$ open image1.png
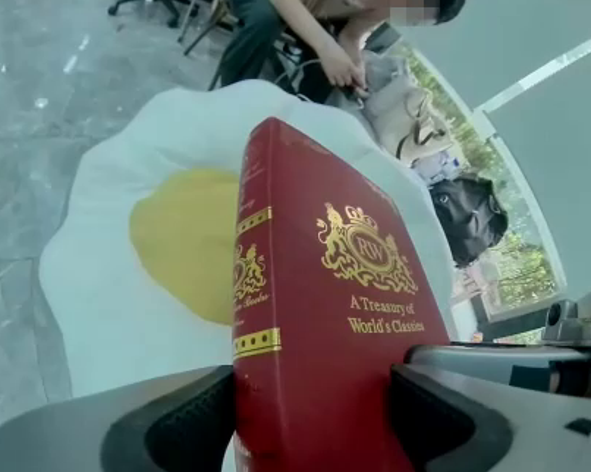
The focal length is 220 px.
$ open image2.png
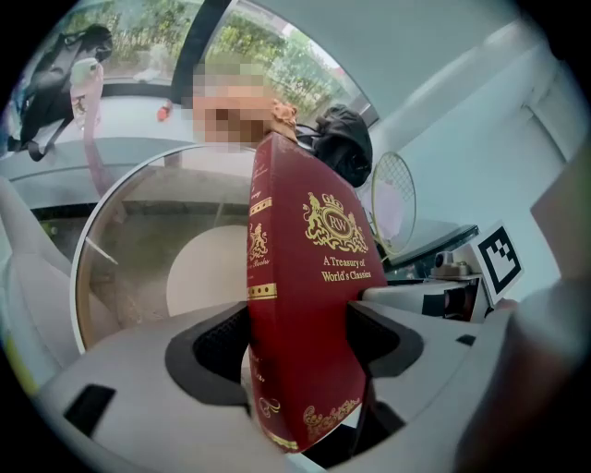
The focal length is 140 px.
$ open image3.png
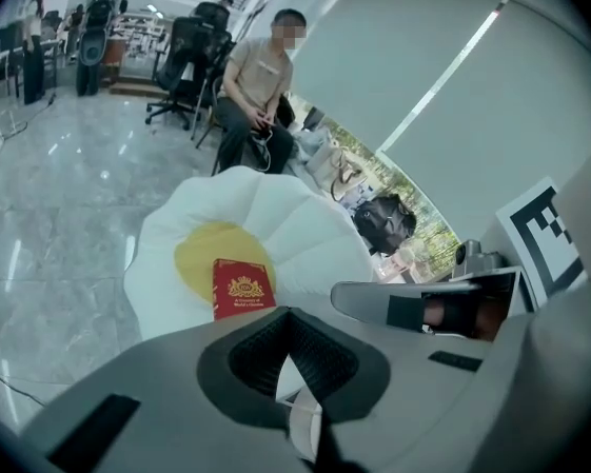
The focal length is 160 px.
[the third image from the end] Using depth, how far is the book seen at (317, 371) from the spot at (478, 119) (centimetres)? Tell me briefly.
That's roughly 106.1 centimeters.
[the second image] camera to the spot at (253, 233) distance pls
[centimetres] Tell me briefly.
8.4 centimeters from the camera.
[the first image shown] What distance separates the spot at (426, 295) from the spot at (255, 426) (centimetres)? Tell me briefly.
~12.0 centimeters
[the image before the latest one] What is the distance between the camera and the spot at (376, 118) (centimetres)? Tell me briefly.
About 61.3 centimeters from the camera.
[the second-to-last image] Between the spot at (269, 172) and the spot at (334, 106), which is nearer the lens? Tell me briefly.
The spot at (269, 172) is nearer the lens.
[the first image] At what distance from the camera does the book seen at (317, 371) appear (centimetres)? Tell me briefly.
6.6 centimeters or so.
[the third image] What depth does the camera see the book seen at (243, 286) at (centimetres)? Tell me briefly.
It's about 42.4 centimeters away.
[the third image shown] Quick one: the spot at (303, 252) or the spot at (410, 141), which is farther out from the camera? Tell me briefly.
The spot at (410, 141) is more distant.
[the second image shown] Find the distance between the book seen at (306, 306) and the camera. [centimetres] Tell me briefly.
The book seen at (306, 306) sits about 7.4 centimeters away.
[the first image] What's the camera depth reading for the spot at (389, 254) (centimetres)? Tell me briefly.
12.0 centimeters from the camera.
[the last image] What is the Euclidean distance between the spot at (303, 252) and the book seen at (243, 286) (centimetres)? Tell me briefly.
I'd say 25.9 centimeters.
